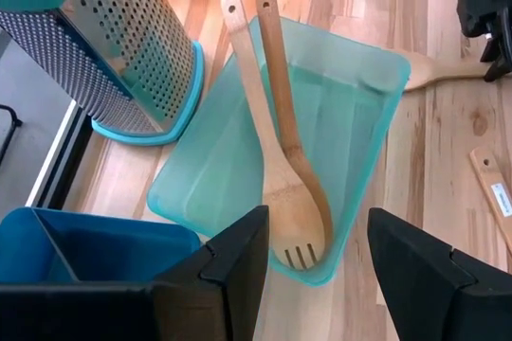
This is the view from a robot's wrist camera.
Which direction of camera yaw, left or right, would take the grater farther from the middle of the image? Right
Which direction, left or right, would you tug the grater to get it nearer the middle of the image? Right
